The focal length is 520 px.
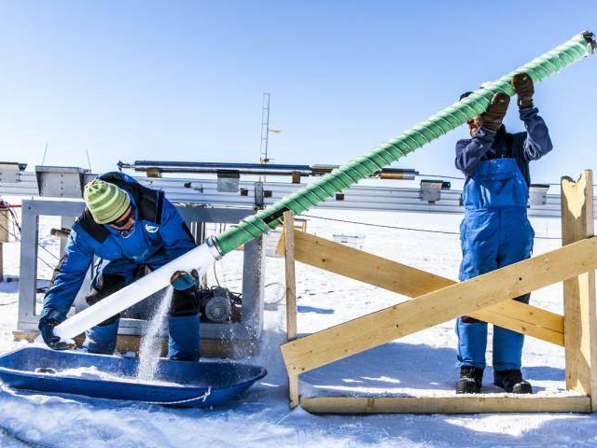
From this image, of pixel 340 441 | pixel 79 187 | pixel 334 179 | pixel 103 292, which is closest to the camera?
pixel 340 441

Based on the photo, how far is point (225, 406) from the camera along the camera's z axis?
2.91 metres

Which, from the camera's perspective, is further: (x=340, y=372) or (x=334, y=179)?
(x=340, y=372)

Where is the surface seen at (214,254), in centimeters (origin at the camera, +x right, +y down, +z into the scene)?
(-51, 18, 316)

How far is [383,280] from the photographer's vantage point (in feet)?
10.2

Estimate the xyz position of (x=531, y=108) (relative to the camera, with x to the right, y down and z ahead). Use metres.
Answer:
(1.32, -0.65, 2.98)

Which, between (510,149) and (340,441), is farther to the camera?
(510,149)

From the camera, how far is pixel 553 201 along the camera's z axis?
14.5 ft

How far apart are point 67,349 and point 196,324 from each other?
0.84 metres

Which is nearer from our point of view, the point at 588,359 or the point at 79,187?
the point at 588,359

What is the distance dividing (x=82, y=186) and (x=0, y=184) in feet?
2.67

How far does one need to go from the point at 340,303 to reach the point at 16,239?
471cm

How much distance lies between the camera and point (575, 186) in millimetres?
2915

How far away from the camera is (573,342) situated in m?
2.97

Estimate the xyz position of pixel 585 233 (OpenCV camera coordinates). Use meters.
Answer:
(1.53, 0.05, 2.82)

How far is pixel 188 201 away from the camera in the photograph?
4491 mm

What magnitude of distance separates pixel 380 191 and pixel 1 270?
6148mm

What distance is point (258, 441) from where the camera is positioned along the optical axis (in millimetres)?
2462

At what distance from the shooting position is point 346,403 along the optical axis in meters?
2.79

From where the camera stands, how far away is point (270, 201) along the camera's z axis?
466 cm

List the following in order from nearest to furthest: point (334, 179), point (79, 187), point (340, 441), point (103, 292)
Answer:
point (340, 441)
point (334, 179)
point (103, 292)
point (79, 187)

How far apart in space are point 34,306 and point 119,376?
143cm

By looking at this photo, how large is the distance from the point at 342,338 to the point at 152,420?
1.06m
